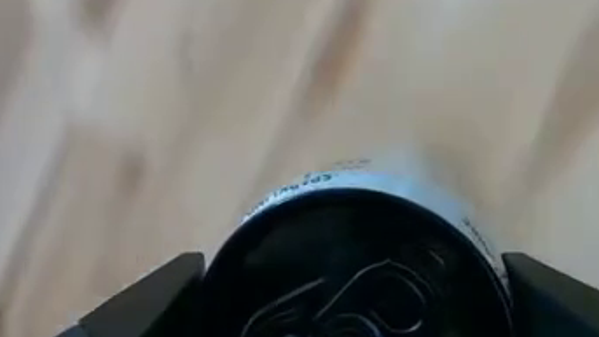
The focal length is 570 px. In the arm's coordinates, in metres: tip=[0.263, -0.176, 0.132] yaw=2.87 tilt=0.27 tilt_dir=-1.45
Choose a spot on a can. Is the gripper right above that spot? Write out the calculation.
Can: at (357, 329)
Spot straight below the gripper: (360, 281)
Offset right in the image ≈ 0.000 m
Offset up in the image ≈ -0.003 m
Image right, in the arm's axes = (cos(yaw), sin(yaw)) = (cos(2.87), sin(2.87)) = (-0.963, 0.268)
Image up, in the arm's axes = (-sin(yaw), cos(yaw)) = (-0.268, -0.963)
Move = offset right · image right + offset up · image up = 0.000 · (-0.963, 0.268) + (-0.003) · (-0.268, -0.963) = (0.001, 0.003) m
New position = tip + move = (0.263, -0.176) + (0.001, 0.003) = (0.264, -0.173) m
Length of the move = √(0.001² + 0.003²) = 0.003 m
Lined up (within 0.02 m)? 0.003 < 0.02, so yes
